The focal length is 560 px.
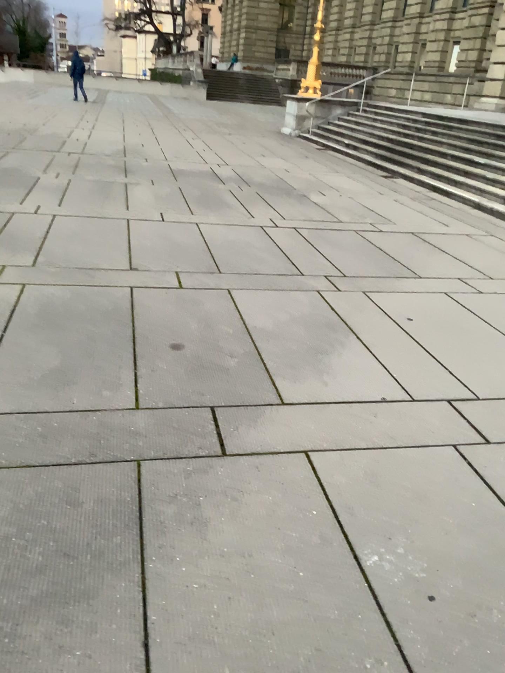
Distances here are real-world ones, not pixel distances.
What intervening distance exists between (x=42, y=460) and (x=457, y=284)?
12.8 ft

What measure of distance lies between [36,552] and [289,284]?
3091 mm

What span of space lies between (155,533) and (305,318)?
225cm

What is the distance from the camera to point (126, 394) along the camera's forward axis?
9.16 feet

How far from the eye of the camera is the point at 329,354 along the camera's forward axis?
3.44 metres

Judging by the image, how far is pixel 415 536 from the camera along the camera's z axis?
6.85 feet

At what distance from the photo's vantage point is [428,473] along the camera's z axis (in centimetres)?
245

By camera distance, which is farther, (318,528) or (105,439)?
(105,439)

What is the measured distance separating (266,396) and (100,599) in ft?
4.62

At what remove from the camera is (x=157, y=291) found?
4105 mm

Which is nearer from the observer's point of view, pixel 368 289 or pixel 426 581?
pixel 426 581

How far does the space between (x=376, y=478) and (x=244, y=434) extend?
623 millimetres

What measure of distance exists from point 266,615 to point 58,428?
1.26m

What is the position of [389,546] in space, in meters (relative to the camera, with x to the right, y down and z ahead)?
(0.50, 0.79, 2.03)

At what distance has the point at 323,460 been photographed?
8.11ft

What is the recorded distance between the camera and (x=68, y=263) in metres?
4.45

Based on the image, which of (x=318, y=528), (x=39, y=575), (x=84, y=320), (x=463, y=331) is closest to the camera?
(x=39, y=575)

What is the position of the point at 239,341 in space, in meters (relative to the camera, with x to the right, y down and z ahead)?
(-0.08, 0.08, 3.48)

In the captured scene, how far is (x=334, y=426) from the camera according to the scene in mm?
2729

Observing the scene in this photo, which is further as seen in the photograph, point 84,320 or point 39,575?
point 84,320

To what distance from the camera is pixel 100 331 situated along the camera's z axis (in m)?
3.41

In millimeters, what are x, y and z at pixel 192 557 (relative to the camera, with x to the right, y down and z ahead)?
(-202, 773, 1888)

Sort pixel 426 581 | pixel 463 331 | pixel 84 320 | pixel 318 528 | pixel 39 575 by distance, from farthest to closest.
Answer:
pixel 463 331
pixel 84 320
pixel 318 528
pixel 426 581
pixel 39 575
